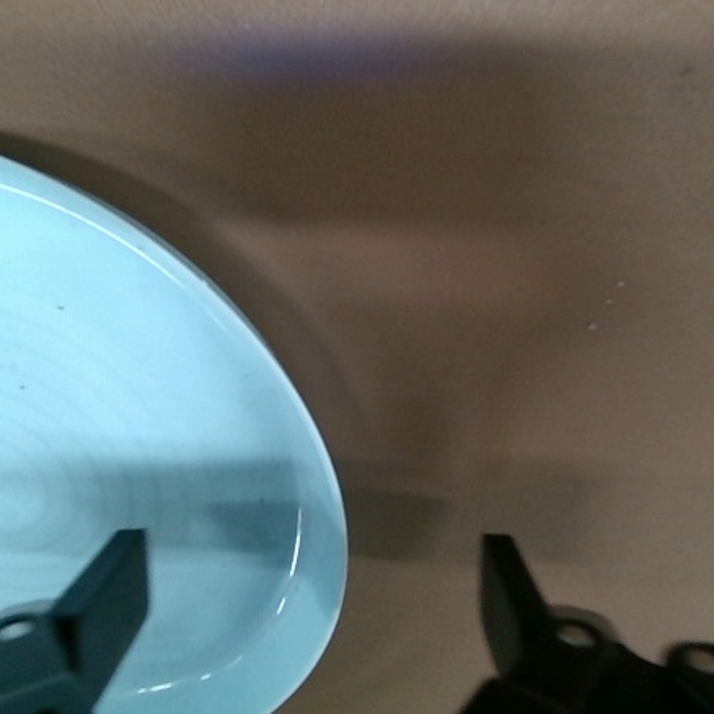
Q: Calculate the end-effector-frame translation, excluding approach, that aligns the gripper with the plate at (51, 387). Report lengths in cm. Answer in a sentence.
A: Move the gripper 6.3 centimetres to the left and 4.6 centimetres up.
